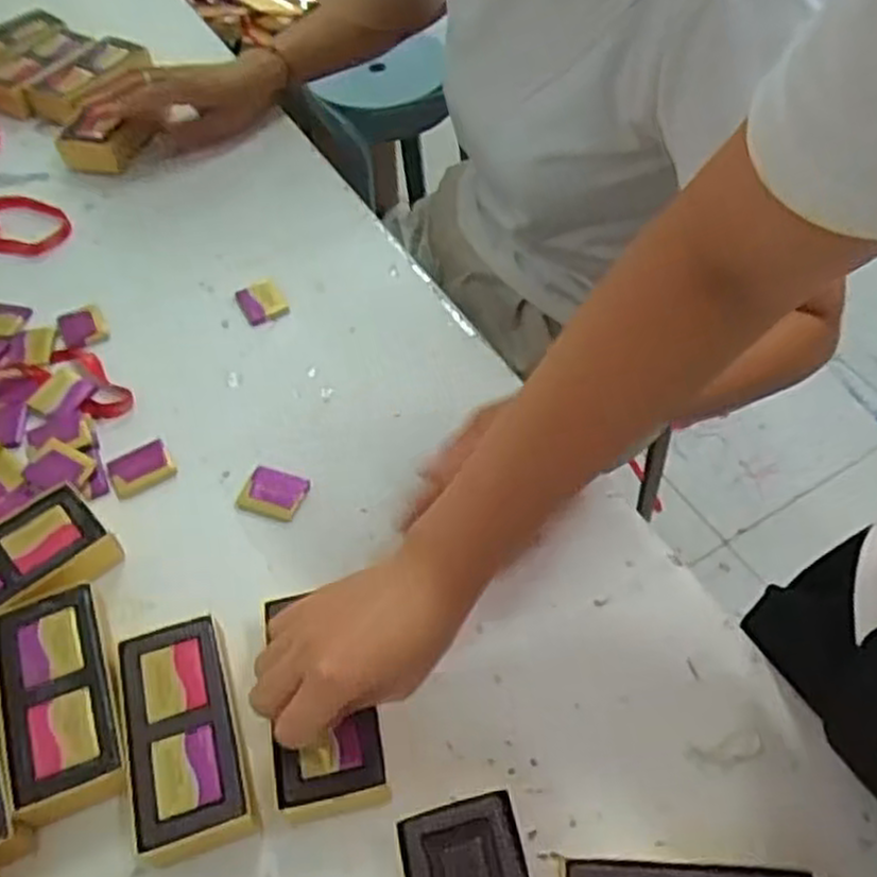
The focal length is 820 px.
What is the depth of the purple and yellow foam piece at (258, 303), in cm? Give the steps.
Edge pixels: (241, 311), (283, 294)
Physical size: about 3.6 cm
Size in the image = sqrt((283 - 241)^2 + (311 - 294)^2) = 45 px
Depth = focal length * physical size / size in the image = 820 * 3.6 / 45 = 65.6 cm
